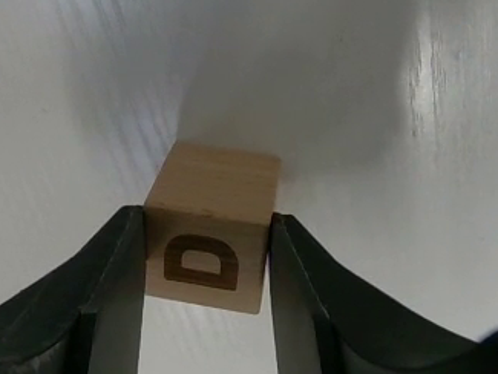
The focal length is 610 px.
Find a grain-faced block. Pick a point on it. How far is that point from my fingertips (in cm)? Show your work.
Where the fingertips would meet: at (203, 230), depth ~ 14.9 cm
Grain-faced block: at (212, 196), depth ~ 14.1 cm
Ahead = object depth - fingertip depth = 14.1 - 14.9 = -0.8 cm
Right of the fingertips ~ 0.2 cm
Down from the fingertips ~ -0.9 cm
Total distance = sqrt(ahead**2 + right**2 + down**2) = sqrt((-0.8)**2 + 0.2**2 + (-0.9)**2) = 1.2 cm
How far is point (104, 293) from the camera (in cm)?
9.2
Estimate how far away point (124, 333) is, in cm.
11.0
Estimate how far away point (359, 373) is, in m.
0.058
